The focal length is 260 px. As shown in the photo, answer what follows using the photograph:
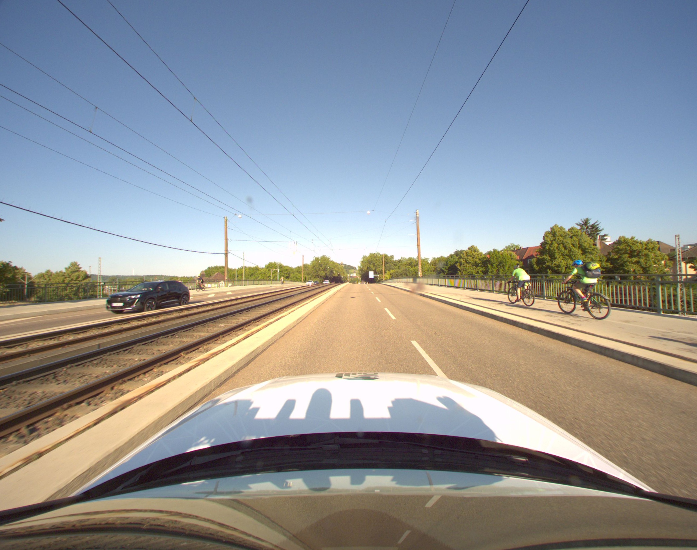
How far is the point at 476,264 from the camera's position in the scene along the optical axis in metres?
64.8

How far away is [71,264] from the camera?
78.9 metres

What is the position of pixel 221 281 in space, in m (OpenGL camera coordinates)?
(-19.76, -1.16, -39.16)

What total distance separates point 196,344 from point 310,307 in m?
5.75

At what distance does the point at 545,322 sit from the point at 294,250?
1475 inches

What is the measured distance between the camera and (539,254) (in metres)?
62.8

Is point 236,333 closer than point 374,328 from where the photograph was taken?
Yes

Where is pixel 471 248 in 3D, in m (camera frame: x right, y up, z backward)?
(35.85, 7.62, -79.05)

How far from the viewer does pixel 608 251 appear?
61893 mm

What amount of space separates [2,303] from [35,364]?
18.2 m

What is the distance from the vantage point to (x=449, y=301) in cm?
1298

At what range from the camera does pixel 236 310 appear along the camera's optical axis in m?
10.3

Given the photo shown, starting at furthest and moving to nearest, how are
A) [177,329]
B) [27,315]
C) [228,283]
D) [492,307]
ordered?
[228,283] → [27,315] → [492,307] → [177,329]

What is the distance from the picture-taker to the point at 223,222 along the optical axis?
137ft

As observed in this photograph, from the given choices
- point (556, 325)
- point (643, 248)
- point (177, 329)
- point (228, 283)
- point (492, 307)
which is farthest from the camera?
point (643, 248)

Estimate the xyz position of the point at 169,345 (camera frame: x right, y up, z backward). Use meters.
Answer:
(-4.04, -1.55, -5.72)

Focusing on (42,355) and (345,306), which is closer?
(42,355)

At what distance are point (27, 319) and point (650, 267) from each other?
81.7 metres

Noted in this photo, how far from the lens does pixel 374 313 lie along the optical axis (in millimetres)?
10205

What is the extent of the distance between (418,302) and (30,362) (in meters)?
13.1

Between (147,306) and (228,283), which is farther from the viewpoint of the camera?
(228,283)

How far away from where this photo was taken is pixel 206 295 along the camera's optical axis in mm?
26162

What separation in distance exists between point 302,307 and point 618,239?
73141 millimetres
